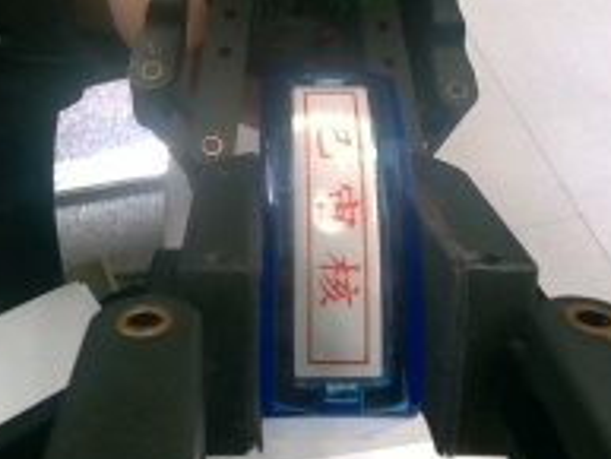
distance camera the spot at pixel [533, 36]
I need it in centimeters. about 43.2cm
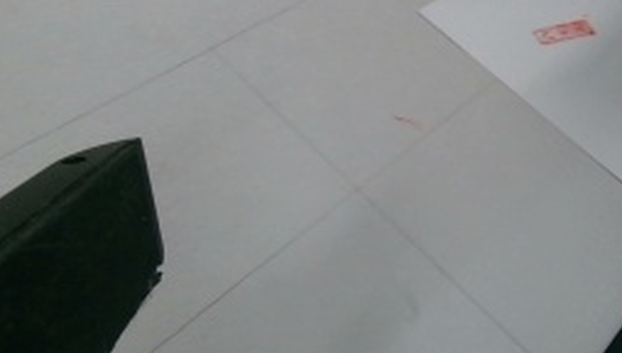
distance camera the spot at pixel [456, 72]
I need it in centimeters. about 24.6cm
